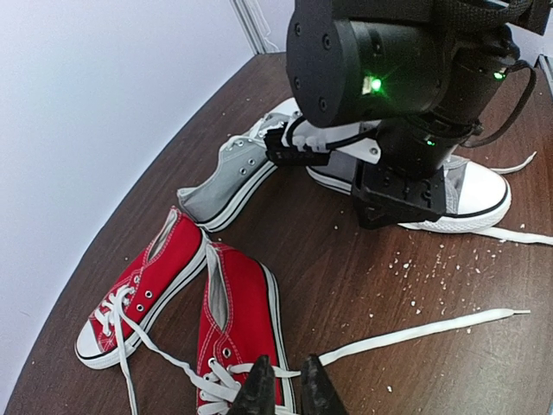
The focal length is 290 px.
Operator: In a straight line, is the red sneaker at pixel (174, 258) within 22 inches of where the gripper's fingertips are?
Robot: yes
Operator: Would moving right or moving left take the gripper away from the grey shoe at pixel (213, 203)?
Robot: right
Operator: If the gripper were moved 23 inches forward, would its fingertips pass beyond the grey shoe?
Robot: yes
